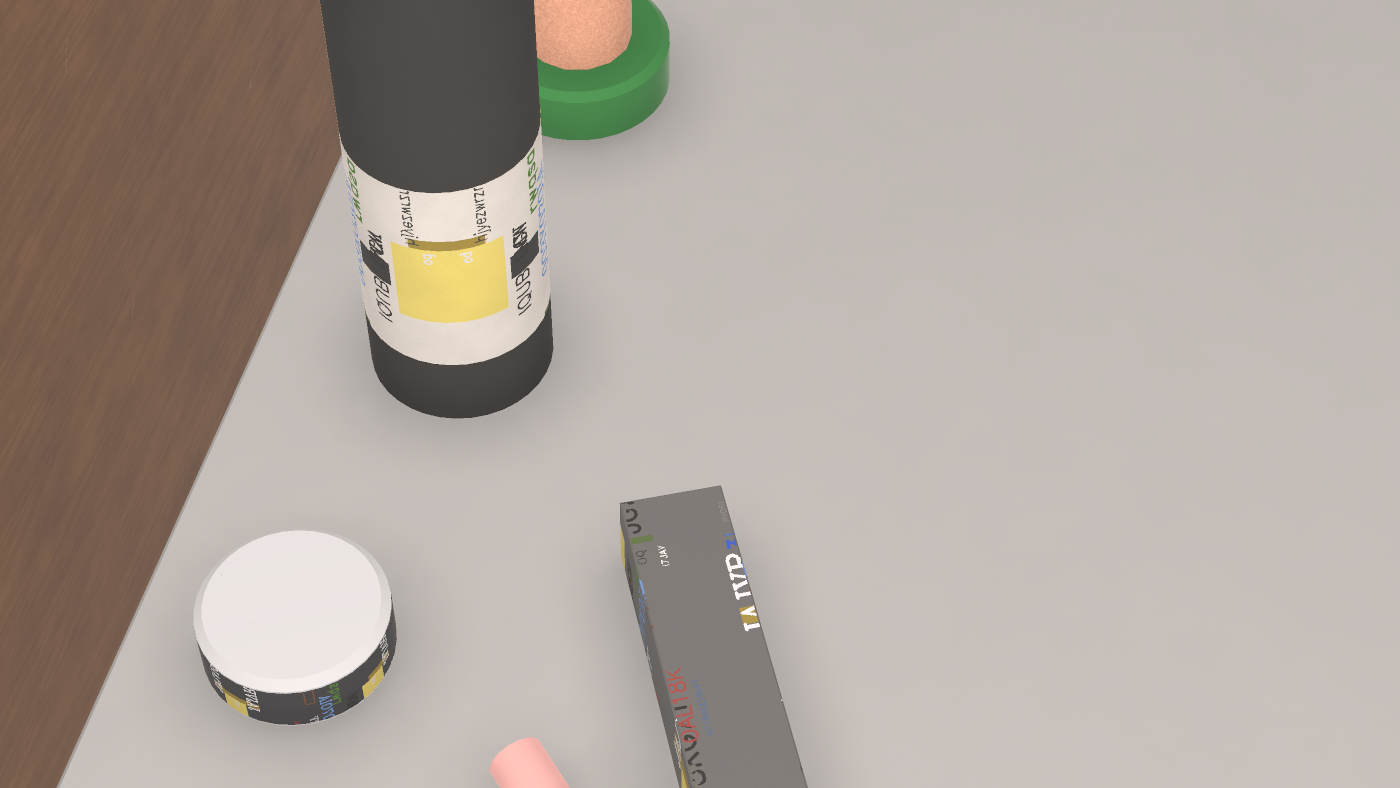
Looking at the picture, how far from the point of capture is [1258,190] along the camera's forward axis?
127.5cm

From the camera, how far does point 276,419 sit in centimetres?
117.5

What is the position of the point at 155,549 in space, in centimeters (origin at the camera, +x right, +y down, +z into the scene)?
(-41.7, 11.9, 190.0)

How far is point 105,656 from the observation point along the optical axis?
6.023ft

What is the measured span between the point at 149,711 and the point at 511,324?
23.6cm

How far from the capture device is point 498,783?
1037mm

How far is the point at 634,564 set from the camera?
1.079 metres

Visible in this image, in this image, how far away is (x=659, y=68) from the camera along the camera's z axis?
1283mm

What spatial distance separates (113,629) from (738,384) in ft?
2.669

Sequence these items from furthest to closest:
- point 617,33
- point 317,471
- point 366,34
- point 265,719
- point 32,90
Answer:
point 32,90
point 617,33
point 317,471
point 265,719
point 366,34

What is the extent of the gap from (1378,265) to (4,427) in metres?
0.856

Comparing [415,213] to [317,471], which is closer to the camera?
[415,213]

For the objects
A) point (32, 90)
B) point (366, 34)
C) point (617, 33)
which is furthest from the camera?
point (32, 90)

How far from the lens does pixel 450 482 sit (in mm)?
1153

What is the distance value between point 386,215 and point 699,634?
22.6 cm

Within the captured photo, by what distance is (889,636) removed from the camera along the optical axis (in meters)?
1.102

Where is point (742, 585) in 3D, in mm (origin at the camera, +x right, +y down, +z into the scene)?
(18, 82, 1068)

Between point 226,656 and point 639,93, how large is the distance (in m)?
0.389

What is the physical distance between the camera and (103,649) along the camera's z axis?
1829 millimetres

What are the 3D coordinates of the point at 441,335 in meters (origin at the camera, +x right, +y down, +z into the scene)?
(-0.118, -0.027, 1.129)

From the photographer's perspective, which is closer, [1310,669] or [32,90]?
[1310,669]

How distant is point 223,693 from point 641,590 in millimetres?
185

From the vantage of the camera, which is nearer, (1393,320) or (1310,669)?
(1310,669)
